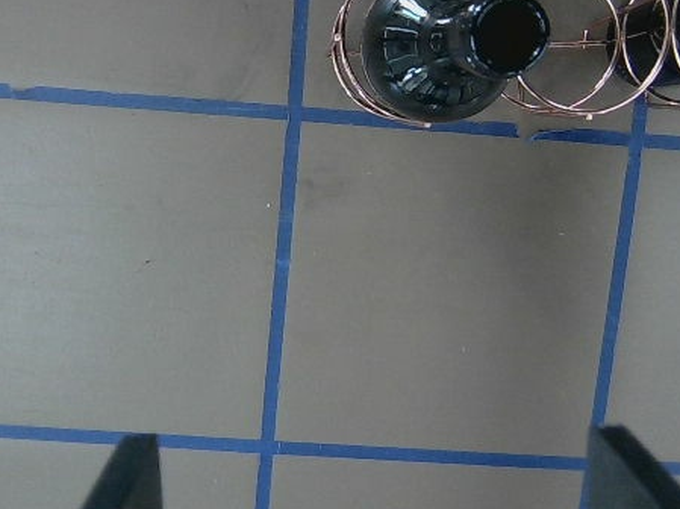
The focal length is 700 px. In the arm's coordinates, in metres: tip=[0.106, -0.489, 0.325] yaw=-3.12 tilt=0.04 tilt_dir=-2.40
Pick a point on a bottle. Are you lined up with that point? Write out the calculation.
Bottle: pixel (432, 73)
Spot straight below the gripper: (323, 238)
Error right in the picture: about 0.042 m
Error up in the picture: about 0.096 m
Picture right, in the arm's axes = (cos(yaw), sin(yaw)) = (cos(-3.12), sin(-3.12)) = (-1.000, -0.022)
Picture up, in the arm's axes = (-sin(yaw), cos(yaw)) = (0.022, -1.000)
Move = error right * picture right + error up * picture up = 0.042 * (-1.000, -0.022) + 0.096 * (0.022, -1.000) = (-0.040, -0.097) m
Target = tip + move = (0.106, -0.489) + (-0.040, -0.097) = (0.066, -0.586) m
Length of the move = sqrt((-0.040)^2 + (-0.097)^2) = 0.105 m
Lined up (within 0.02 m)? 0.105 >= 0.02, so no
